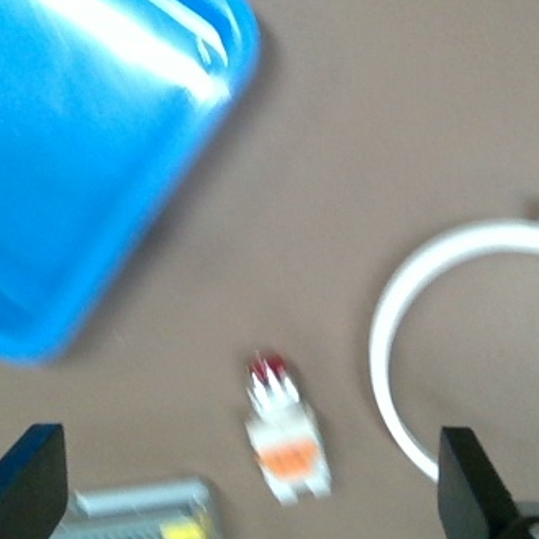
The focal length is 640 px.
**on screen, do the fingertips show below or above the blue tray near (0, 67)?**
Below

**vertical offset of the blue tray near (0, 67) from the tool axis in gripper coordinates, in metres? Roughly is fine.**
Up: 0.14 metres

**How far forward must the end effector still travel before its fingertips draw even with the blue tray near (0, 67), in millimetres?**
254 millimetres

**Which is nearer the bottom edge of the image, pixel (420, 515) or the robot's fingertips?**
Pixel (420, 515)

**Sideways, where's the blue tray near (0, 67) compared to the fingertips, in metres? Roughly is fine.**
Left: 0.18 metres

